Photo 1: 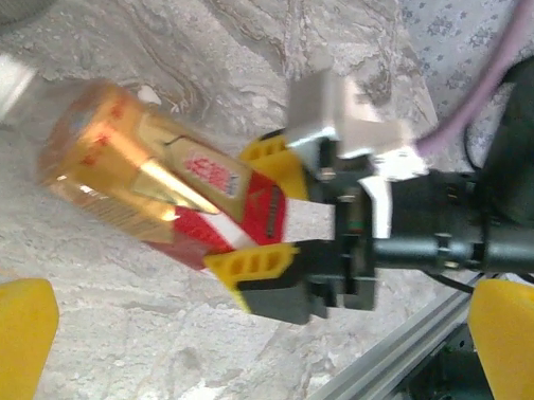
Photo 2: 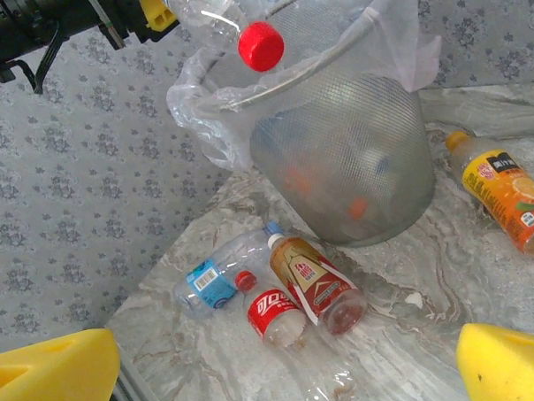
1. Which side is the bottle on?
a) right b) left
a
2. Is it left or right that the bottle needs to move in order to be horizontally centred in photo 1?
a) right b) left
a
